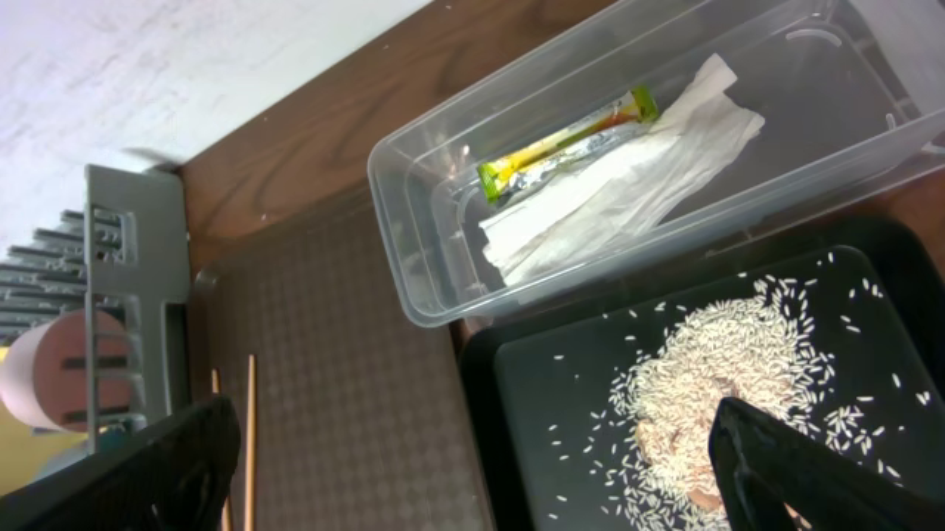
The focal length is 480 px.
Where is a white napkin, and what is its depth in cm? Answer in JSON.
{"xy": [601, 204], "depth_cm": 34.1}
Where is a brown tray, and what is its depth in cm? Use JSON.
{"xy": [365, 450], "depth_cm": 40.0}
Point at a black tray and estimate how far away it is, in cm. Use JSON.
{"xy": [510, 348], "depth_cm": 36.6}
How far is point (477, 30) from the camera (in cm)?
42.7
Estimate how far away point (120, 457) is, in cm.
6.6
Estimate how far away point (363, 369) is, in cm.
41.4
